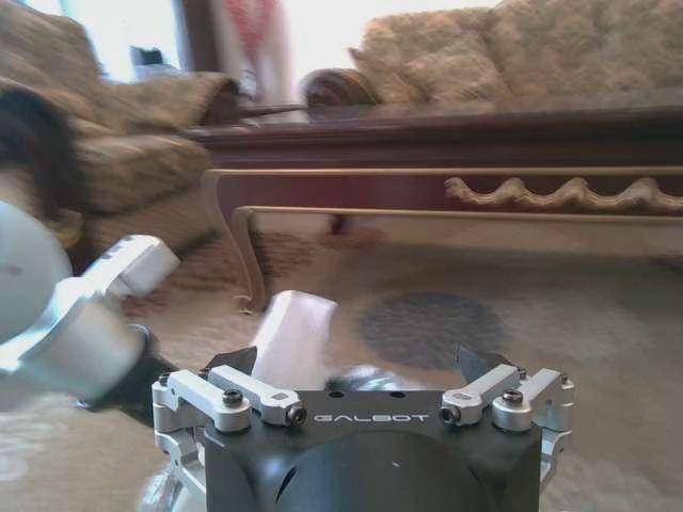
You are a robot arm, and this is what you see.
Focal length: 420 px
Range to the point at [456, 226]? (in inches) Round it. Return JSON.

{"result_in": 68}

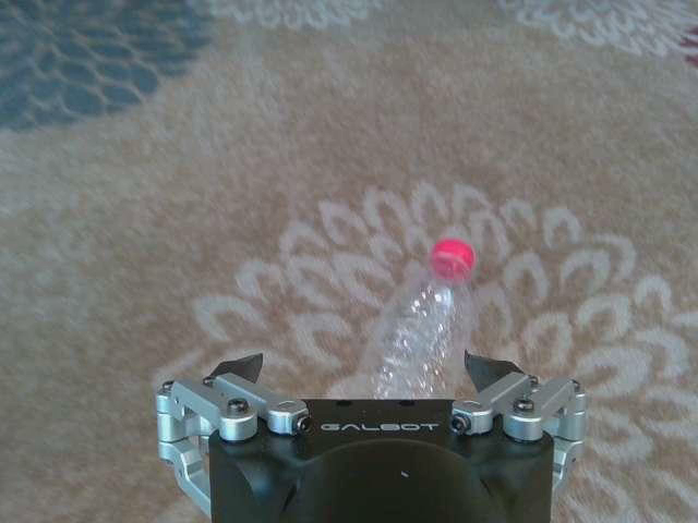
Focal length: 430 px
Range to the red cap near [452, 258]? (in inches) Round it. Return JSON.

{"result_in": 13}

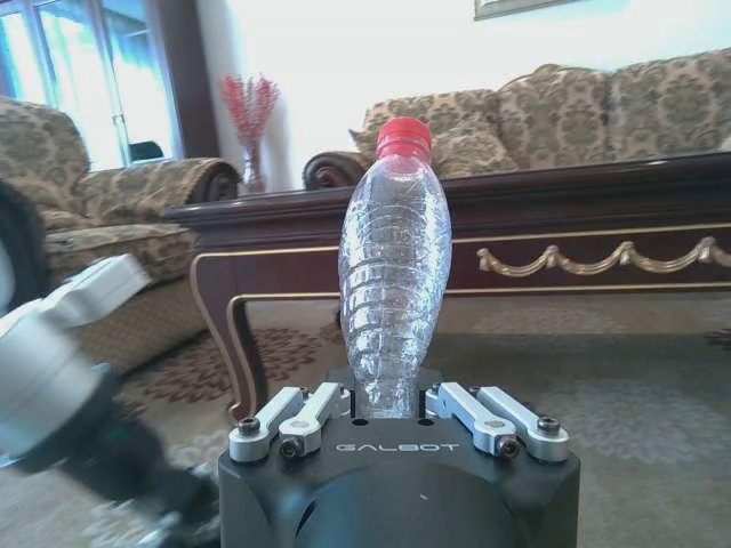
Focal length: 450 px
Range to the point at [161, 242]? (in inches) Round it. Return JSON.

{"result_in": 53}

